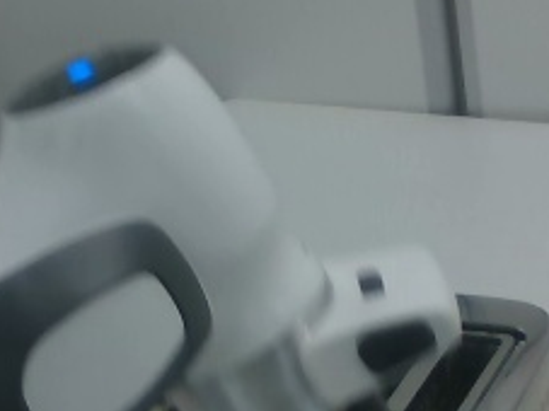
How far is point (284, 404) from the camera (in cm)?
61.6
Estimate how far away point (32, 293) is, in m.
0.539
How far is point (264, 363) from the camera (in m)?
0.605
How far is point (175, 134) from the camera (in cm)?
56.3
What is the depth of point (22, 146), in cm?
56.0
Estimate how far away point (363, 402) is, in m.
0.644
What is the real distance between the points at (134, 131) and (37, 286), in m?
0.071
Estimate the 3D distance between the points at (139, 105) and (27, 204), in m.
0.056
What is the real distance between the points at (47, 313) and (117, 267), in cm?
3.2
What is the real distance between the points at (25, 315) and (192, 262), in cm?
7.7
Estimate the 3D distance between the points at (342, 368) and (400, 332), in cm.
2.8
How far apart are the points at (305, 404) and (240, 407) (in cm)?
2.8
